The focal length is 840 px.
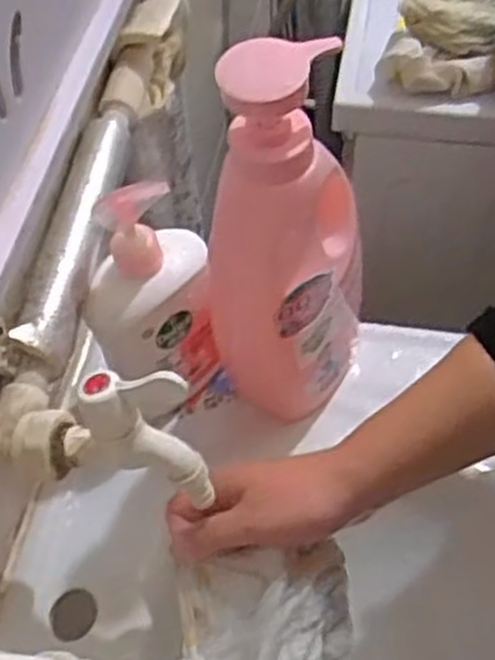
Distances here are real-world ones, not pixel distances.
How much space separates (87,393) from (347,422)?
0.809 ft

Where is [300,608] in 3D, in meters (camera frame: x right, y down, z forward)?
(0.031, 0.162, 0.501)

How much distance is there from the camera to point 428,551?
0.635 metres

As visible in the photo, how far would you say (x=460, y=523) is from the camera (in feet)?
2.087

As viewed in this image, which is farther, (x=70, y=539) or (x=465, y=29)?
(x=465, y=29)

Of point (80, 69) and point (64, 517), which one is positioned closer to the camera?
point (80, 69)

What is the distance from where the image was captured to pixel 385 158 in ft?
2.421

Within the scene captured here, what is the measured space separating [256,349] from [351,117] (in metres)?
0.244

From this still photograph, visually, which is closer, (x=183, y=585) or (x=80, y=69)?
(x=80, y=69)

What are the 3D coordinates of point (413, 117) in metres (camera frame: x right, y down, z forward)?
(0.140, -0.180, 0.701)

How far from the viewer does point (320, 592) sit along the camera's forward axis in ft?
1.688

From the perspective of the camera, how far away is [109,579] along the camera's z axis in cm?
56.7

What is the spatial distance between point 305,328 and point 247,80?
174mm

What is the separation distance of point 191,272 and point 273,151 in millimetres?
133

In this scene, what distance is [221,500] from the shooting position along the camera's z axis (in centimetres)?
50.1

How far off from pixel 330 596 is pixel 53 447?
19.1 centimetres

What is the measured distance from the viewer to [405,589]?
63.5cm

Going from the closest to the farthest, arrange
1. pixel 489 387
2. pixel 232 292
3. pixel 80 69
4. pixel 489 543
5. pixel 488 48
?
pixel 80 69, pixel 489 387, pixel 232 292, pixel 489 543, pixel 488 48

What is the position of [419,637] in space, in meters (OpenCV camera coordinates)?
(0.126, 0.224, 0.628)

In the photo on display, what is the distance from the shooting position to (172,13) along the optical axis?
635 millimetres

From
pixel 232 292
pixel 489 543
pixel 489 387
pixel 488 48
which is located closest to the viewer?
pixel 489 387

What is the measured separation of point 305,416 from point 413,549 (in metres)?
0.129

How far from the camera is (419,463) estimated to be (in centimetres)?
48.2
